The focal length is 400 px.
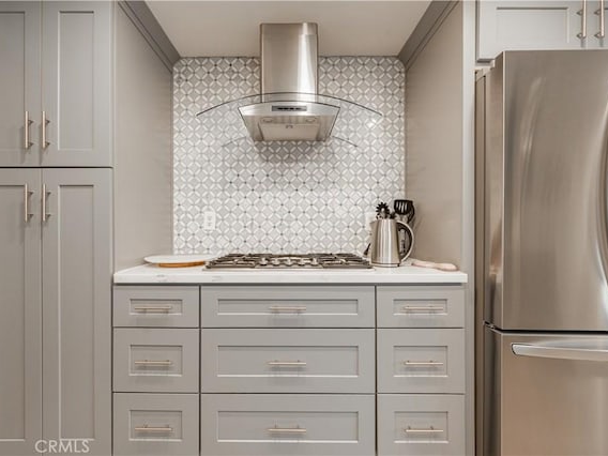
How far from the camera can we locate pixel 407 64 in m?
2.41

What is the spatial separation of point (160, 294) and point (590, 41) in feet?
6.83

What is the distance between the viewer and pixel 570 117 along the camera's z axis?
58.7 inches

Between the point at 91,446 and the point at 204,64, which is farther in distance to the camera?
the point at 204,64

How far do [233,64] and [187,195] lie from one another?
85cm

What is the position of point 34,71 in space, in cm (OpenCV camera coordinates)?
(-113, -66, 162)

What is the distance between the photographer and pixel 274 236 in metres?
2.44

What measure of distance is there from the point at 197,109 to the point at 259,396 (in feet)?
5.58

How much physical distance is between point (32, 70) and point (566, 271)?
7.42 ft

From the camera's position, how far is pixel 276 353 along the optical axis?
1643 millimetres

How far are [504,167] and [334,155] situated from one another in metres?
1.11

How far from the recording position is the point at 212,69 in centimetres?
243

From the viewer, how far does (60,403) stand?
5.32ft

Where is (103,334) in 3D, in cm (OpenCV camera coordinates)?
(-84, 44, 163)

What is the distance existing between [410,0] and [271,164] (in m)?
1.12

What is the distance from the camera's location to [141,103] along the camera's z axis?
77.4 inches

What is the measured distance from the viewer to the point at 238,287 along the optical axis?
1.64 meters

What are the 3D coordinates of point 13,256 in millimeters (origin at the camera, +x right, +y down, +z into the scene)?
(-1224, 119, 1626)

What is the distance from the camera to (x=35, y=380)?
1.62 m

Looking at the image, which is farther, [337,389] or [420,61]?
[420,61]
